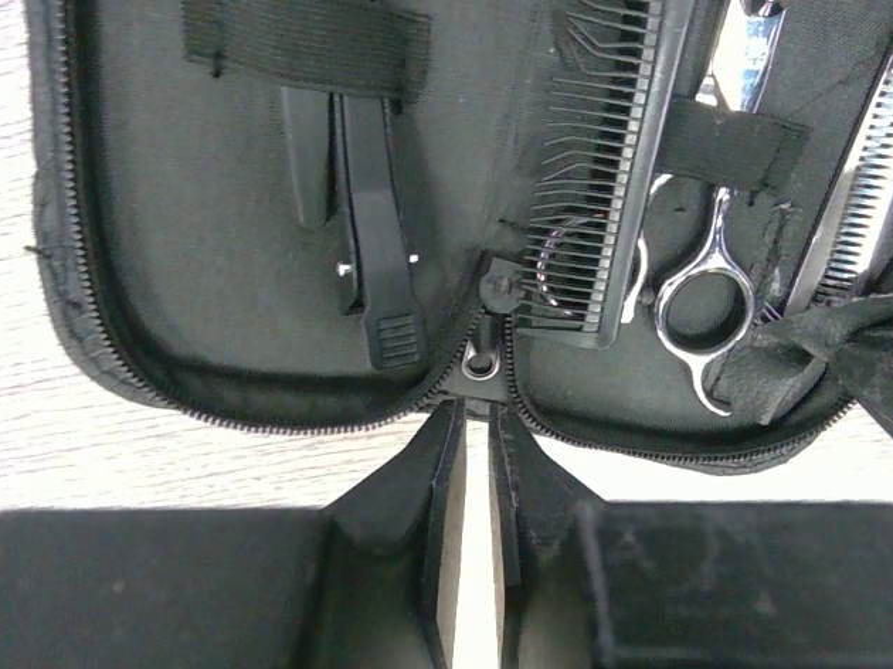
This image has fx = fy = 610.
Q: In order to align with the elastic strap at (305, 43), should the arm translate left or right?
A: left
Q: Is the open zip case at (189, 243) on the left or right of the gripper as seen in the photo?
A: left
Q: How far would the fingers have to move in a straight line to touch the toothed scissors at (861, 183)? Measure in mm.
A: 104
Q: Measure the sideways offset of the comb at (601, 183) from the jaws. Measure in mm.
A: right 29
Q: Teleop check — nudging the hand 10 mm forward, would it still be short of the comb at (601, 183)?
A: yes
